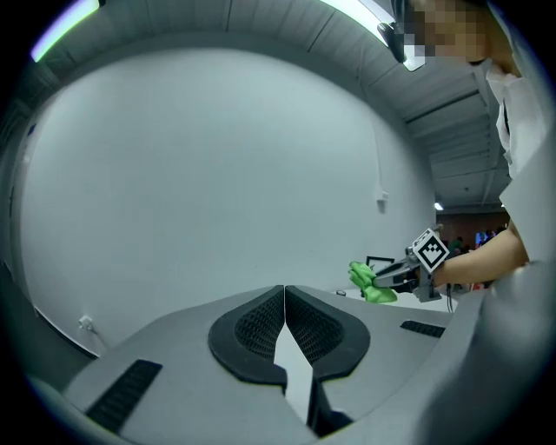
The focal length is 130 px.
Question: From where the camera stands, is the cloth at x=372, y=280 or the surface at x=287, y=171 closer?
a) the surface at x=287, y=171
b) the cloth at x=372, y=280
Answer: b

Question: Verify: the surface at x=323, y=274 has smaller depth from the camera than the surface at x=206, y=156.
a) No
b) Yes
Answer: a

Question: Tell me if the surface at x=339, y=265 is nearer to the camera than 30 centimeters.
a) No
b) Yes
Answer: a

